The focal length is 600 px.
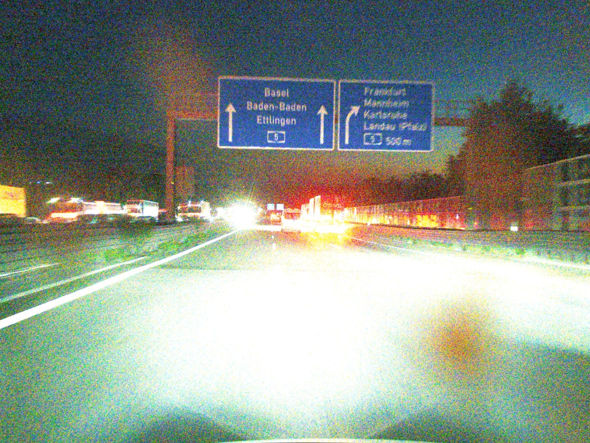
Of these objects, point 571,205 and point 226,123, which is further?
point 226,123

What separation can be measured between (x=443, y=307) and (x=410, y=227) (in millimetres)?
39598

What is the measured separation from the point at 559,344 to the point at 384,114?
2982cm

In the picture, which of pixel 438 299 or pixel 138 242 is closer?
pixel 438 299

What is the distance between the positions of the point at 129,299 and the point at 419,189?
198ft

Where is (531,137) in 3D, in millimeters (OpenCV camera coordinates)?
(14501, -4907, 36244)

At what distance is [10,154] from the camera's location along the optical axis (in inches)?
3063

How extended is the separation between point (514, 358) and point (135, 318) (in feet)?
17.5

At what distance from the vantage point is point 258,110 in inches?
1407

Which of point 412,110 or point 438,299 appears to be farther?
point 412,110

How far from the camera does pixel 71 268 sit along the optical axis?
1529 cm

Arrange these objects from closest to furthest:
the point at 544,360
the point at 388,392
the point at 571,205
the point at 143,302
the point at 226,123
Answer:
the point at 388,392
the point at 544,360
the point at 143,302
the point at 571,205
the point at 226,123

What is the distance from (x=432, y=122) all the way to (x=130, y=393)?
33286 millimetres

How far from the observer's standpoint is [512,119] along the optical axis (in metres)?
41.5

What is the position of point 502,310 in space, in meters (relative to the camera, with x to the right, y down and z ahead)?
(3.49, 1.42, 9.95)

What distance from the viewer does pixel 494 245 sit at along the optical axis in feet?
98.2

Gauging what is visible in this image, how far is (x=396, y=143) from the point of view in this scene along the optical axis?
118 ft

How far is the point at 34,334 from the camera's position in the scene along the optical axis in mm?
7625

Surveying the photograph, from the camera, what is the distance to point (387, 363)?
6183mm

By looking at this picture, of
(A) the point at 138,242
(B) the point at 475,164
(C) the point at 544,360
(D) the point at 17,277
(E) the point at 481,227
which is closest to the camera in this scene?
(C) the point at 544,360

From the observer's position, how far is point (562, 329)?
8.20 meters

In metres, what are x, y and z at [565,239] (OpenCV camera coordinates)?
(10.55, 0.64, 23.09)

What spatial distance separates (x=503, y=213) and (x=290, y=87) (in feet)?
47.6
